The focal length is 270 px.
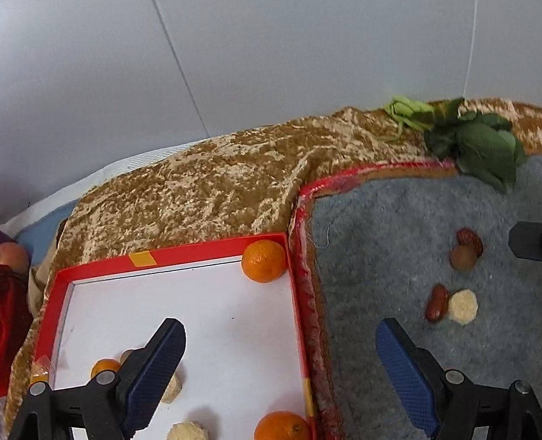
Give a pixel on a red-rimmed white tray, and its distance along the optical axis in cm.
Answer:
(171, 258), 23.1 cm

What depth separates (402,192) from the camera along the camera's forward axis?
231 mm

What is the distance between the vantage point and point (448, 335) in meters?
0.16

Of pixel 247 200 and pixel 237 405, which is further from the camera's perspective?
pixel 247 200

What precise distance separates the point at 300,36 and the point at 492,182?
26.4 cm

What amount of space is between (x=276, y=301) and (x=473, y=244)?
17.7 cm

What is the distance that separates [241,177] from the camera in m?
0.29

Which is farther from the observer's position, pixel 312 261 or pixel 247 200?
pixel 247 200

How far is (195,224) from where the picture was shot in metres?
0.26

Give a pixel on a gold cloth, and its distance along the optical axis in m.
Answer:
[205, 188], 0.290 m

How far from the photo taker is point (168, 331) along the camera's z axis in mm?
93

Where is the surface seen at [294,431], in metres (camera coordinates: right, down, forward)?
(0.013, 0.116, 0.116)

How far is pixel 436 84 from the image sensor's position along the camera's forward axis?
302mm

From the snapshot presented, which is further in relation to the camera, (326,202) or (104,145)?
(104,145)

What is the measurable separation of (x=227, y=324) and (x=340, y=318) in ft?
0.28

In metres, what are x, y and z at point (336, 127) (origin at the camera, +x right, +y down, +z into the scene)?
(0.080, -0.117, 0.318)

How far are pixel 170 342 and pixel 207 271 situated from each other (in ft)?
0.47

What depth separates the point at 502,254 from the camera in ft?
0.60

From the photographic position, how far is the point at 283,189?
268 millimetres

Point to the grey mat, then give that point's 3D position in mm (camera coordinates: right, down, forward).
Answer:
(494, 212), at (220, -14, 200)
